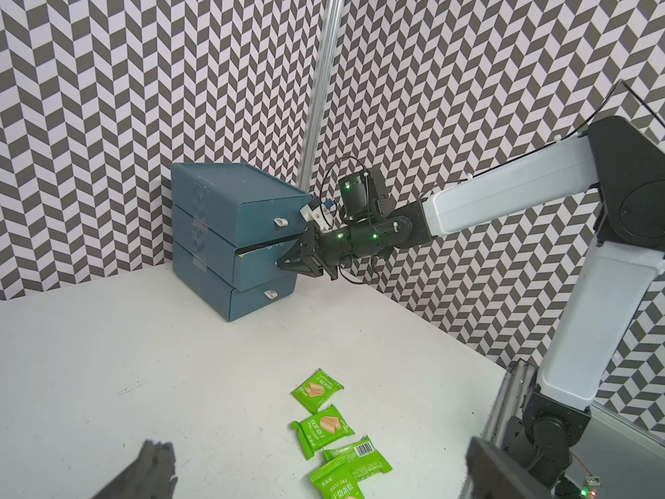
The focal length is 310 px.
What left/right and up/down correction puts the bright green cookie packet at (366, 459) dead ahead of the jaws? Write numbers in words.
eight centimetres to the right / thirty-one centimetres down

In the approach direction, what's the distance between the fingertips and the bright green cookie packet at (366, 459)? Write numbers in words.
twenty centimetres

